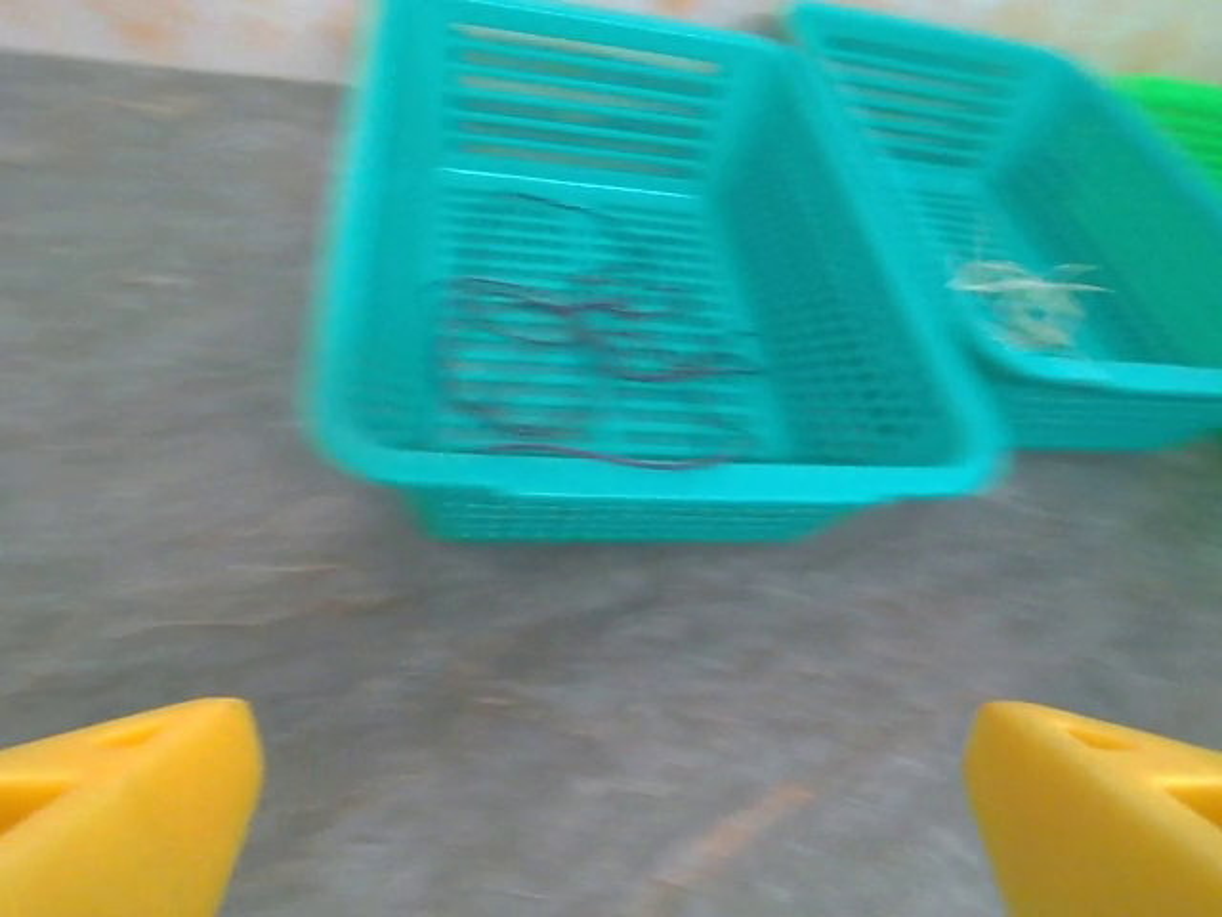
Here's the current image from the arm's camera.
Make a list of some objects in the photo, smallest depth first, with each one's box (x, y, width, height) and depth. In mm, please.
dark red wire: [439, 195, 319, 277], 430 mm
teal plastic basket: [307, 0, 697, 541], 463 mm
teal plastic basket: [787, 4, 435, 447], 549 mm

